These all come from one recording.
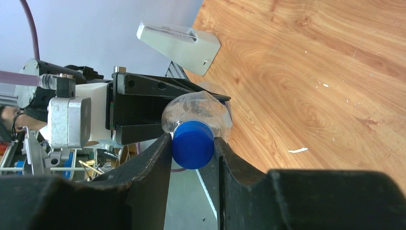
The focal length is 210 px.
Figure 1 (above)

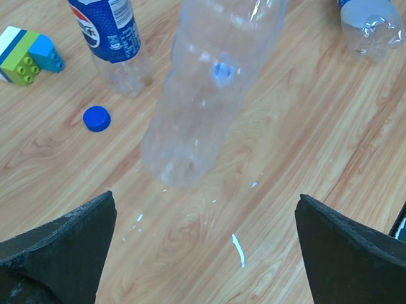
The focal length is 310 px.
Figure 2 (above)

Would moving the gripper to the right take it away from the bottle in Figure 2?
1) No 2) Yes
2
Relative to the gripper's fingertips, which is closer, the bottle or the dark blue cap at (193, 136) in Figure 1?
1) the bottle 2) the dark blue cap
2
